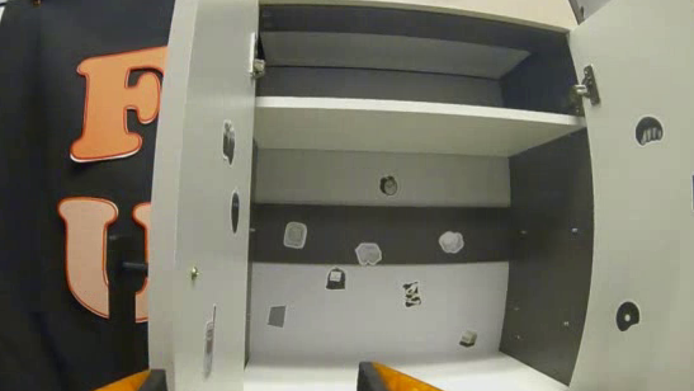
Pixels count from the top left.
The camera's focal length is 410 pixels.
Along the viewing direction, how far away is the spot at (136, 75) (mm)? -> 805 mm
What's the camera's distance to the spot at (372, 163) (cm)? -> 72.7 cm
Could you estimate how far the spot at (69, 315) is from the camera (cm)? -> 73.6 cm
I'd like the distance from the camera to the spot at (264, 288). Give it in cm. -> 67.1 cm
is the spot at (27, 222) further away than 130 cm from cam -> no
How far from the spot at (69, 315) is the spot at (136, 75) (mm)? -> 665 mm
